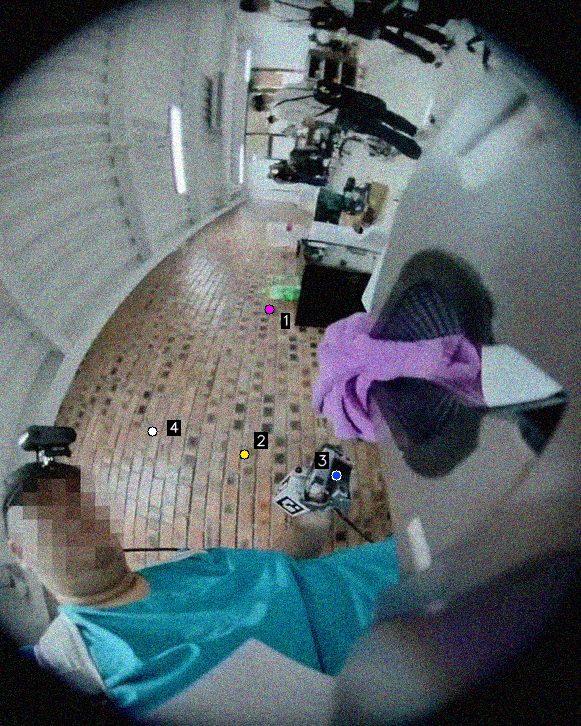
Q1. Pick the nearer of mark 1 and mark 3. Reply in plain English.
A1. Mark 3, it seems.

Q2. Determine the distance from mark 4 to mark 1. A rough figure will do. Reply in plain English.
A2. My estimate is 38 inches.

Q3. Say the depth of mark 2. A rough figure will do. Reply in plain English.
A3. Maybe 25 inches.

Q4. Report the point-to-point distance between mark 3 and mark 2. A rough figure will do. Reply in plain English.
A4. 17 inches or so.

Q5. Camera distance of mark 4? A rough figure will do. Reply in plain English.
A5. Mark 4 sits about 24 inches away.

